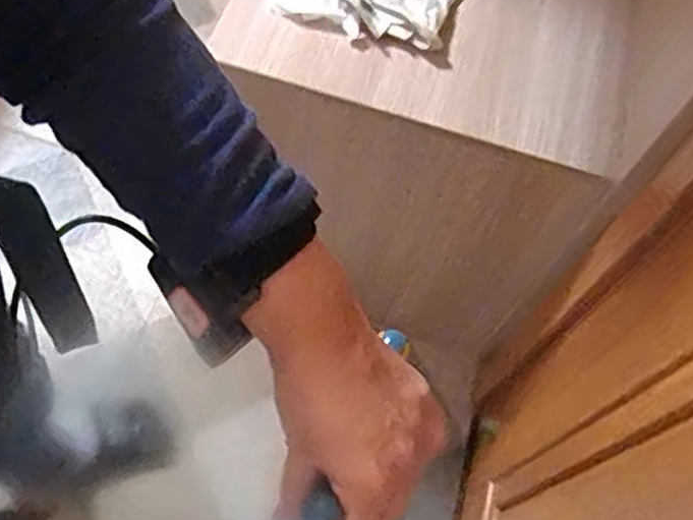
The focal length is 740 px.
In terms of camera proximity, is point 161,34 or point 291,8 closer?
point 161,34

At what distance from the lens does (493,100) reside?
109.5 centimetres

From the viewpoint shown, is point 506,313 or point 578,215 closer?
point 578,215

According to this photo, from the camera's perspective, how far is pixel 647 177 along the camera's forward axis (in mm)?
855

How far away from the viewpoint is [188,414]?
126.0 cm

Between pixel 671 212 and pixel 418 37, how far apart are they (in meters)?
0.34

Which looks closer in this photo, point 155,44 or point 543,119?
point 155,44

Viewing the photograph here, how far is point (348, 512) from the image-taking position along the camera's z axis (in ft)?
1.26

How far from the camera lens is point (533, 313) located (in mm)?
1072

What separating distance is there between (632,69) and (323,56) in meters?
0.39

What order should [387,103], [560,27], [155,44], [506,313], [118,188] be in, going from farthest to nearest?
[506,313] > [560,27] > [387,103] > [118,188] > [155,44]

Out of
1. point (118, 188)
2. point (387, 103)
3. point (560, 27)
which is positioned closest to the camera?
point (118, 188)

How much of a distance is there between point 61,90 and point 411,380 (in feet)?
0.76

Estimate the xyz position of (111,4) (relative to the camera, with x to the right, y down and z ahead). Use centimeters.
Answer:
(-10.4, -11.3, 31.3)

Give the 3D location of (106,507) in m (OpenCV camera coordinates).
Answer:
(-0.393, 0.403, 1.200)

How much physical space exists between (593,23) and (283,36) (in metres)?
0.40

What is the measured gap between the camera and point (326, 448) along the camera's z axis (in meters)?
0.38

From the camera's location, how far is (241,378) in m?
1.30

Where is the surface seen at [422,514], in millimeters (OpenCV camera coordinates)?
(120, 410, 1238)

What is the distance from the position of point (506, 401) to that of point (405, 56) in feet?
1.66

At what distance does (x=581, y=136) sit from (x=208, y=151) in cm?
80.1

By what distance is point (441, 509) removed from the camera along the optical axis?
1250mm

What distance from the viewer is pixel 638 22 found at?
36.07 inches
